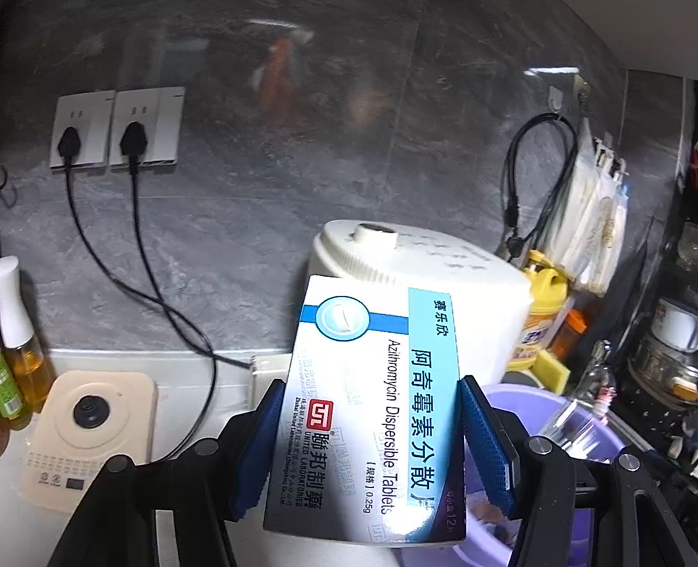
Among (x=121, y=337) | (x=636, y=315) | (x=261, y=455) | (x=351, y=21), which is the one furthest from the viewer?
(x=636, y=315)

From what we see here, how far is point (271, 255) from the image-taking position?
0.408 m

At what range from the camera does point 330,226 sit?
12.83 inches

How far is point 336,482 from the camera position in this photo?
0.287 feet

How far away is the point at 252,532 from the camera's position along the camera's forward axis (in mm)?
244

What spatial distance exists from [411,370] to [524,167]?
514mm

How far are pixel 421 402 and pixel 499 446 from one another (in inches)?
1.47

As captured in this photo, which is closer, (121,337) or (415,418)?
(415,418)

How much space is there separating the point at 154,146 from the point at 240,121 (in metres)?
0.102

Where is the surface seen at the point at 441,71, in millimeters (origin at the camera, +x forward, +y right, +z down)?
(371, 122, -298)

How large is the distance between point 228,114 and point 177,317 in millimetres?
263

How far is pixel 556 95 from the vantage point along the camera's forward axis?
433mm

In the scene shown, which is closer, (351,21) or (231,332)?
(351,21)

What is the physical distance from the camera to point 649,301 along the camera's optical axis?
0.482 meters

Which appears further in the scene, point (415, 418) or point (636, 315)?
point (636, 315)

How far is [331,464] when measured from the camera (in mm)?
91

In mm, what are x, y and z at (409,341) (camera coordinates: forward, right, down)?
(123, 23, 22)

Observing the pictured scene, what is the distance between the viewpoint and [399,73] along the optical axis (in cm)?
35.8

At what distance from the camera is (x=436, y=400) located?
0.353 ft

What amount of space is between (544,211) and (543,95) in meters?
0.224

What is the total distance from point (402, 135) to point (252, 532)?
496 mm

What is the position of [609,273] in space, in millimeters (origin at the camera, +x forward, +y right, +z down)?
(533, 552, -30)

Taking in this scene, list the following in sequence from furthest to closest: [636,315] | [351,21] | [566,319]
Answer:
[566,319] → [636,315] → [351,21]
